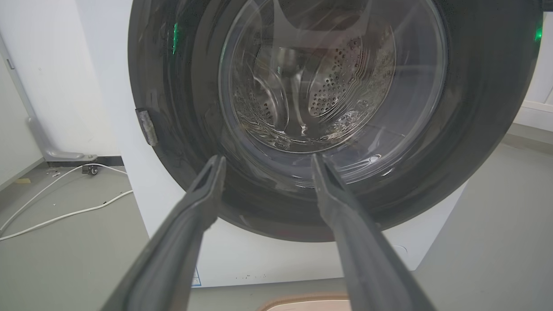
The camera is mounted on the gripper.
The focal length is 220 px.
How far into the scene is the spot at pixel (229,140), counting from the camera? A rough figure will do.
0.32 m
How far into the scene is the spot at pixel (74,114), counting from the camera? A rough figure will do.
0.84 m
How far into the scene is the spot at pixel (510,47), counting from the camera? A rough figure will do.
0.25 m
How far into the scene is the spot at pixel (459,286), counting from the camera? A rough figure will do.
0.56 m
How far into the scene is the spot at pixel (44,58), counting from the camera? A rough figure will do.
0.72 m
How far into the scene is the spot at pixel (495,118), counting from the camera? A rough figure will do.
0.30 m
